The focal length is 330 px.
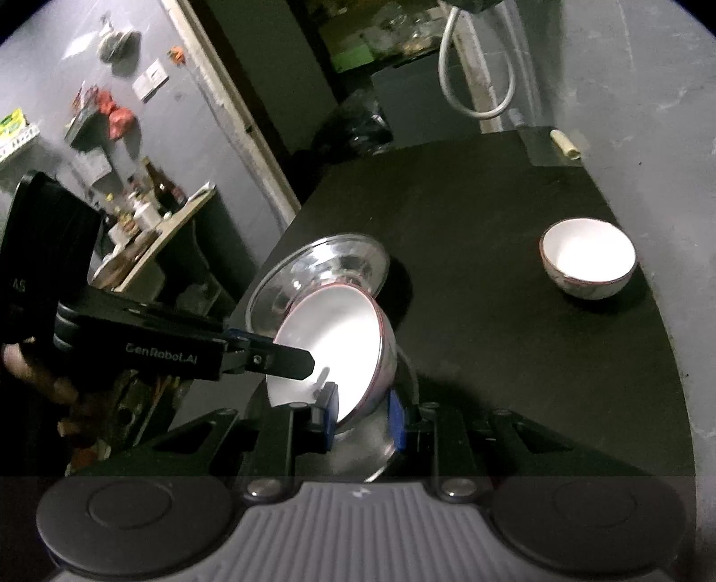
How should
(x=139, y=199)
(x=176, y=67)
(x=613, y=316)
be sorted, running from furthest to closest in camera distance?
(x=139, y=199) → (x=176, y=67) → (x=613, y=316)

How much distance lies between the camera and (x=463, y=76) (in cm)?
94.6

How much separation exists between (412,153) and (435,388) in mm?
503

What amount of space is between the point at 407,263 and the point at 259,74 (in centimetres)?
157.9

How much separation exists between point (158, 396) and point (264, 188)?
0.839 m

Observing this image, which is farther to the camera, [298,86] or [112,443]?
[298,86]

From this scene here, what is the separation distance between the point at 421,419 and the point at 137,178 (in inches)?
60.77

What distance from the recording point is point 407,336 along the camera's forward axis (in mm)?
290

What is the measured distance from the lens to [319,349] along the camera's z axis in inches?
7.77

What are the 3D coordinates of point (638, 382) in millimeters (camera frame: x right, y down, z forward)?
(197, 51, 174)

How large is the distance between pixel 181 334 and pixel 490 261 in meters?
0.284

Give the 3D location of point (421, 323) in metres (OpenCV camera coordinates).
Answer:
(0.051, 0.011, 0.293)

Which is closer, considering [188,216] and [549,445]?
[549,445]

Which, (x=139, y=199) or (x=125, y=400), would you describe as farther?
(x=139, y=199)

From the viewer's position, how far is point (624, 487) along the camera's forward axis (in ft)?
0.142

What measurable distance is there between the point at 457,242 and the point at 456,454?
0.317m

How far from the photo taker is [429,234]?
15.05 inches

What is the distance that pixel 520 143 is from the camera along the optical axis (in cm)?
47.6

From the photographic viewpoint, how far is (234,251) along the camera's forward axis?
4.296 ft

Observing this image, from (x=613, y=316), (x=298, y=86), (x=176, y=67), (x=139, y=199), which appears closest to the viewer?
(x=613, y=316)

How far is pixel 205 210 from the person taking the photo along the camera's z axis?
3.843ft

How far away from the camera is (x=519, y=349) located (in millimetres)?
237

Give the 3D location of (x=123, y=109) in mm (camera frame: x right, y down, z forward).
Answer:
(-927, -775, 846)
